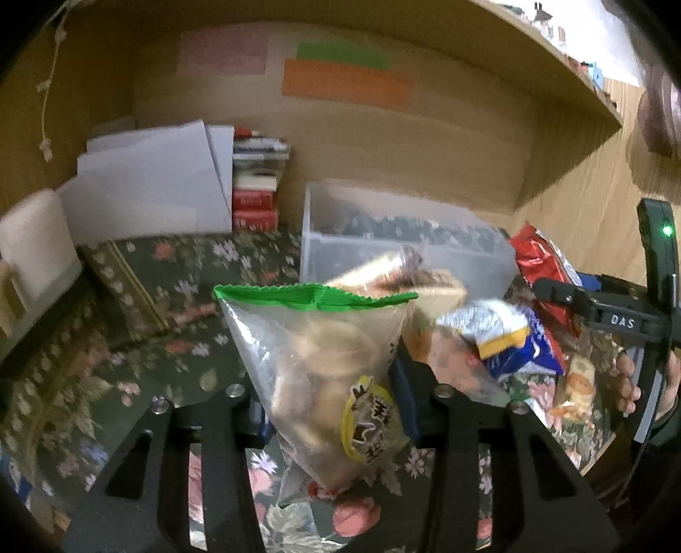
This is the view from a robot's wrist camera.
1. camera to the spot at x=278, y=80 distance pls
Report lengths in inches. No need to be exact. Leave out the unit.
12
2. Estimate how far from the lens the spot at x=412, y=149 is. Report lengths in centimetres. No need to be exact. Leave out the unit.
40
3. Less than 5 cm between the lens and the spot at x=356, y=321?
no
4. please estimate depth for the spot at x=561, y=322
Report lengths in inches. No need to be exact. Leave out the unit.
6
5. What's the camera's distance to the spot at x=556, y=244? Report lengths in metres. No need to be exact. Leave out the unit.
0.38
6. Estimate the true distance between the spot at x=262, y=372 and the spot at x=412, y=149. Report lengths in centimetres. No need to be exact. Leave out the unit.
44
